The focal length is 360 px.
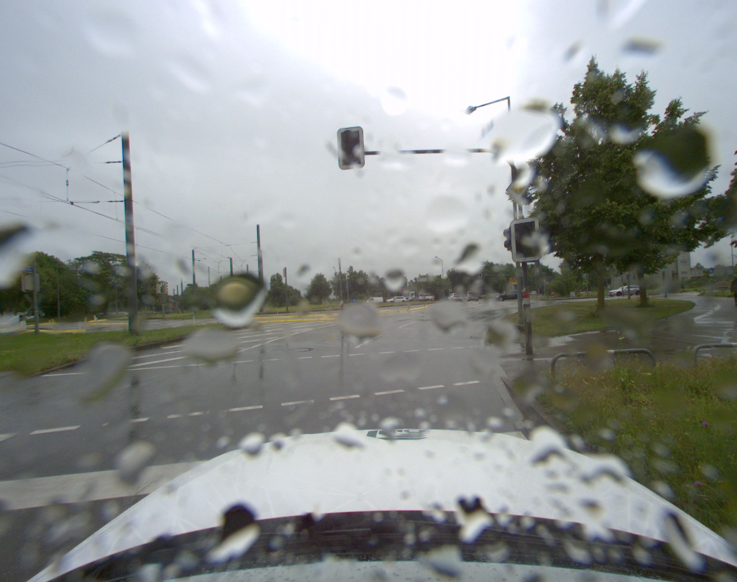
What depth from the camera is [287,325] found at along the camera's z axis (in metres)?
19.0

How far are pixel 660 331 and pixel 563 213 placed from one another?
8131mm

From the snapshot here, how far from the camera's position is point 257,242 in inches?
1409

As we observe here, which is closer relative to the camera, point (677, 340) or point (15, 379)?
point (15, 379)

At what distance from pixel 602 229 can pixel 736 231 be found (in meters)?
31.4

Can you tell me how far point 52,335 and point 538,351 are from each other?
23445 mm

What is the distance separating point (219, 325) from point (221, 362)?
33.3 ft

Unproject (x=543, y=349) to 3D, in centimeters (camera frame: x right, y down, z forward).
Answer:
(439, 145, 859)

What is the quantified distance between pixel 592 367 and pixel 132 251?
658 inches

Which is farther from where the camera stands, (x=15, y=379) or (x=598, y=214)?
(x=598, y=214)

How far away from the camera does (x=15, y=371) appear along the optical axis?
815cm

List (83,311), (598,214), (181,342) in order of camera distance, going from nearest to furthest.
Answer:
(181,342) → (598,214) → (83,311)

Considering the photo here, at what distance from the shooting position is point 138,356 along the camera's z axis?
991cm

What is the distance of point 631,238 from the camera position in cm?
1435

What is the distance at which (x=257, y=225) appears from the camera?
35.9 metres

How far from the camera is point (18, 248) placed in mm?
58808

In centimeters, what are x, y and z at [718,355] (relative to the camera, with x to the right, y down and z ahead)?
(517, 94, 491)

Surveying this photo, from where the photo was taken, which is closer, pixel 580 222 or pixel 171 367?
pixel 171 367

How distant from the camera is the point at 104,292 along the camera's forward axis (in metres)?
74.1

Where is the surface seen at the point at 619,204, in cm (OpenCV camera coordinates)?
(1181, -402, 1600)

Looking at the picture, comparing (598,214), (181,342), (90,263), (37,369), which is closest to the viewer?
(37,369)

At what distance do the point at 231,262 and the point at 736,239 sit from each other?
46.0m

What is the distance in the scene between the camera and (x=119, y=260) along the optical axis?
7732 centimetres
